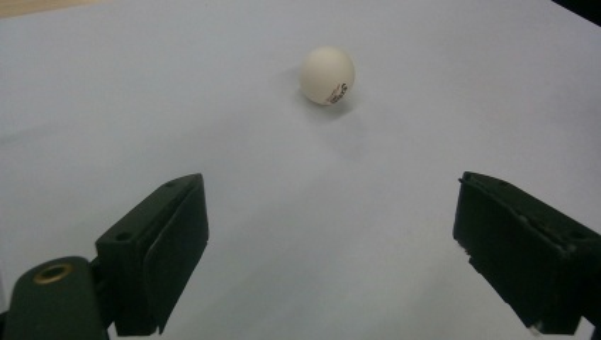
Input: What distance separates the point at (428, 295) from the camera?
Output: about 164 mm
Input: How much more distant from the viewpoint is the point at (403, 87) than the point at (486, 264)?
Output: about 189 mm
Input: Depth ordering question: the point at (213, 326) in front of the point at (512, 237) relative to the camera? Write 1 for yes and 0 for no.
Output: 0
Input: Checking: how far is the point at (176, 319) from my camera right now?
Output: about 141 mm
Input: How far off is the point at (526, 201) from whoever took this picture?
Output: about 64 mm
